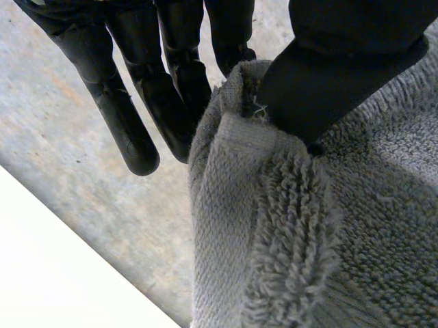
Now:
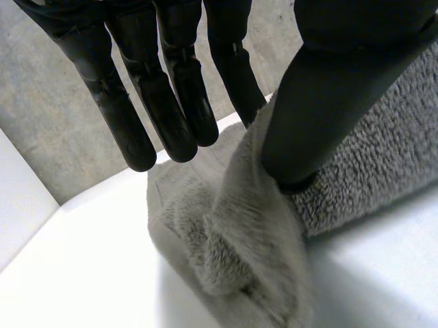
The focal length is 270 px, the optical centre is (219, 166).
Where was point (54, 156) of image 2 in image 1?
[170, 287]
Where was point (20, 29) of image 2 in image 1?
[124, 194]
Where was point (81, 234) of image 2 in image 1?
out of view
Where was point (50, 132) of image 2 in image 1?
[162, 268]
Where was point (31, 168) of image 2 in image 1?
[154, 303]
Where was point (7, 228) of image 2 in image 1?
out of view
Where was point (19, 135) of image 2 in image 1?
[139, 278]
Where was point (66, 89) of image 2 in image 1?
[168, 228]
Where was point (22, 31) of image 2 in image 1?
[126, 194]
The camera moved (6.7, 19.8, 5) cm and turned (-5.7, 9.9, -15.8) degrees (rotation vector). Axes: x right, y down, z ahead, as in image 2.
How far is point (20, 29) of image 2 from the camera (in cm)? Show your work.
Same point in image 1: (124, 194)
Lens distortion: small
Without the rotation = (124, 194) rotated by (5.7, -9.9, 15.8) degrees = (68, 133)
Disparity in y = 133 - 29 = 104 px
Pixels from centre = 133 - 166 = -33 px
Depth = (focal length * move down - pixels from centre * move ahead) / disparity = (270 * 19.8 - (-33) * 5) / 104 = (5346 - (-165)) / 104 = 5511 / 104 = 53.0 cm
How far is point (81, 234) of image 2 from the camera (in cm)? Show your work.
Same point in image 1: out of view, so can't triangulate
Depth ~ 37.4 cm
